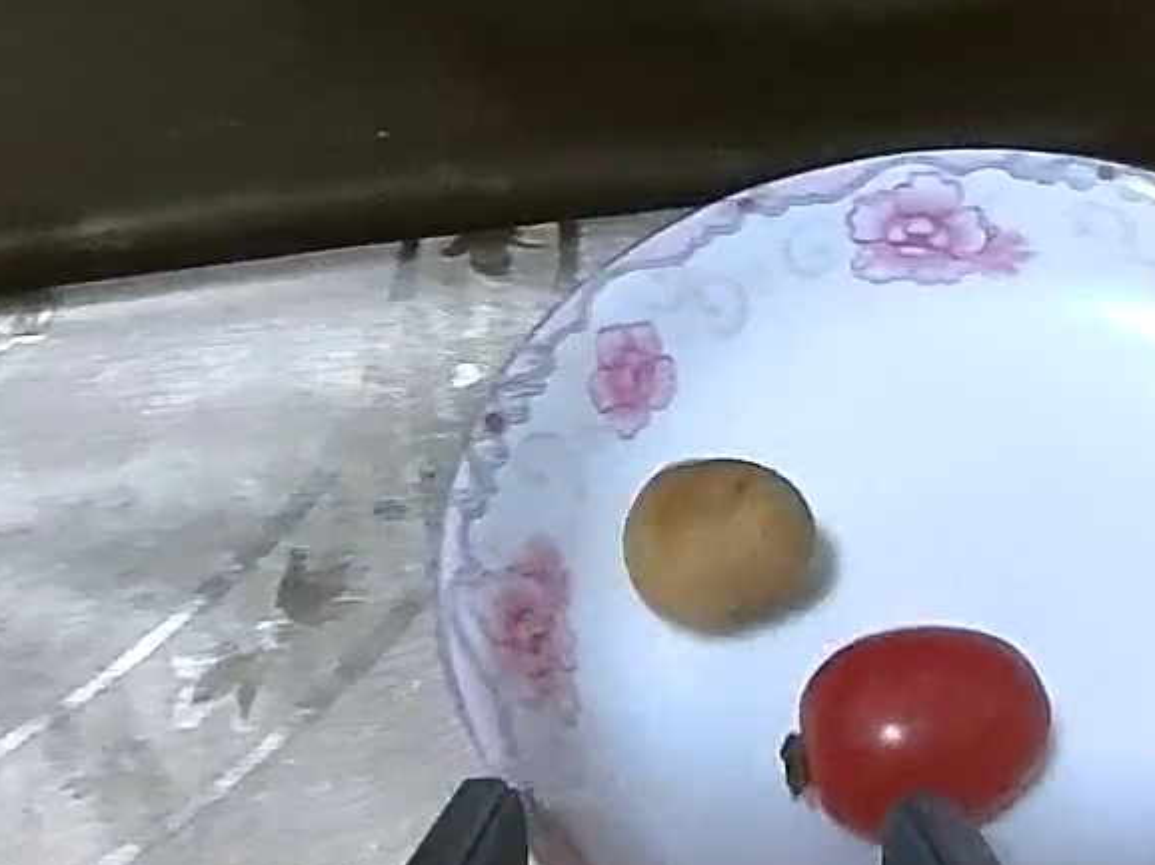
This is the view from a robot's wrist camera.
Cropping away the lower part of the picture bit by bit, which of the small tan-brown round fruit at (718, 540) or the cherry tomato at (926, 728) is the last to remain? -> The small tan-brown round fruit
Which direction would be a mistaken instruction for sliding from the cherry tomato at (926, 728) over to the small tan-brown round fruit at (718, 540) in this image, left or right? -> Right
If a cloth were dragged sideways across the view toward the left, which would be the final one it met, the cherry tomato at (926, 728) or the small tan-brown round fruit at (718, 540)? -> The small tan-brown round fruit
